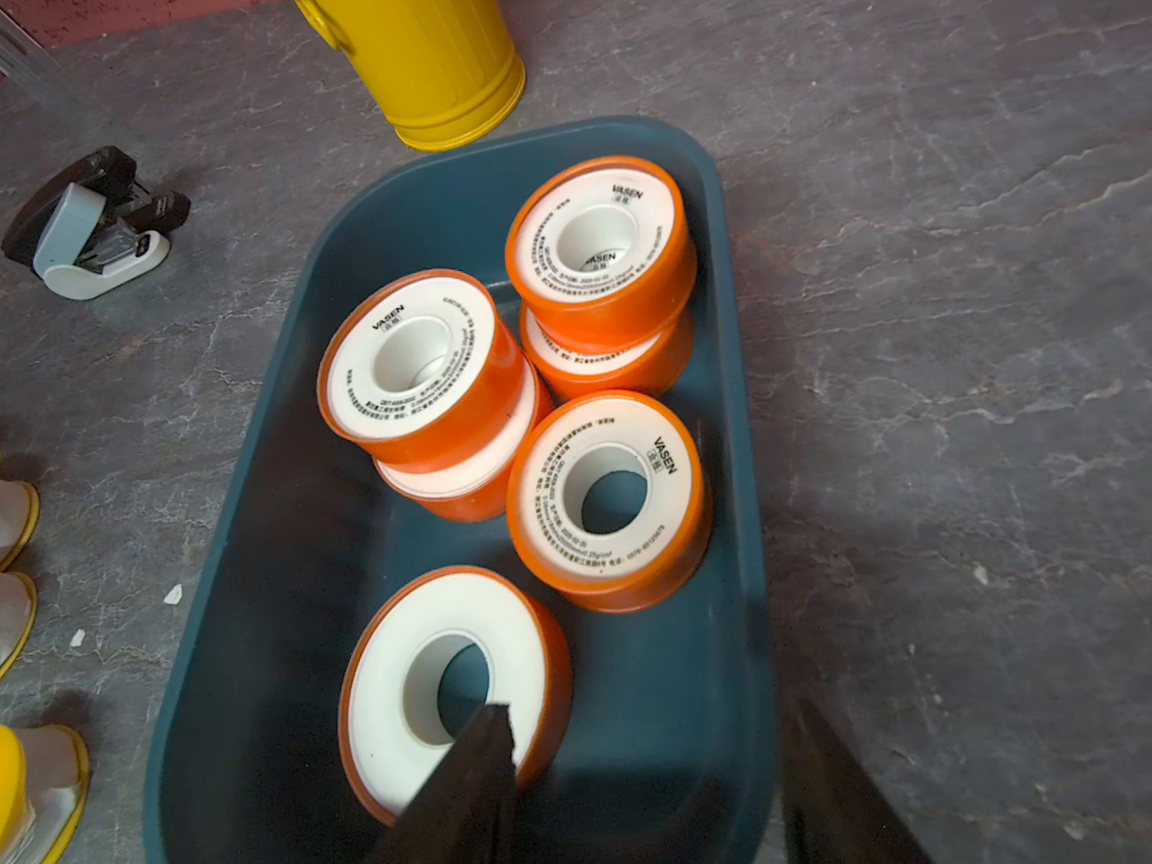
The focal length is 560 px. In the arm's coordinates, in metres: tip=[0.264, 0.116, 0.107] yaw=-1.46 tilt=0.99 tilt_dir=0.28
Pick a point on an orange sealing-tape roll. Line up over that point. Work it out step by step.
Orange sealing-tape roll: at (579, 218)
Where the gripper would land: (710, 745)
Gap right in the image ≈ -0.037 m
Gap up in the image ≈ 0.168 m
Image right, in the arm's axes = (cos(yaw), sin(yaw)) = (cos(-1.46), sin(-1.46)) = (0.111, -0.994)
Image up, in the arm's axes = (-sin(yaw), cos(yaw)) = (0.994, 0.111)
Move = gap right × image right + gap up × image up = -0.037 × (0.111, -0.994) + 0.168 × (0.994, 0.111) = (0.163, 0.055) m
Target = tip + move = (0.264, 0.116) + (0.163, 0.055) = (0.427, 0.171) m
Length of the move = √(0.163² + 0.055²) = 0.172 m
Lined up already (within 0.02 m)? 0.172 ≥ 0.02, so no
